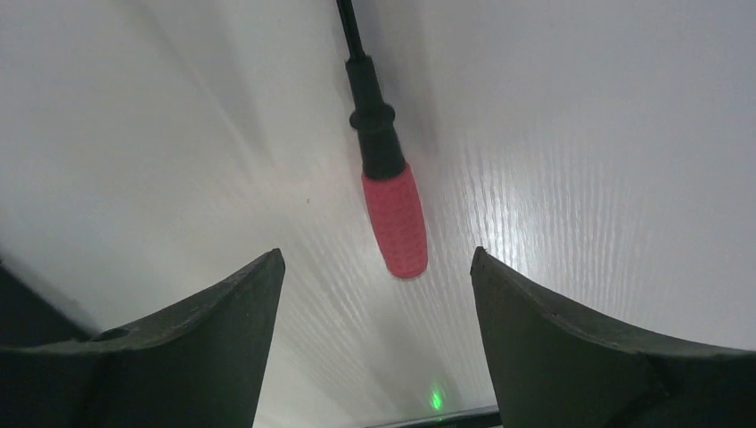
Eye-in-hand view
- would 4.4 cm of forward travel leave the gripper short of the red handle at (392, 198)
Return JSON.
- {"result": false}
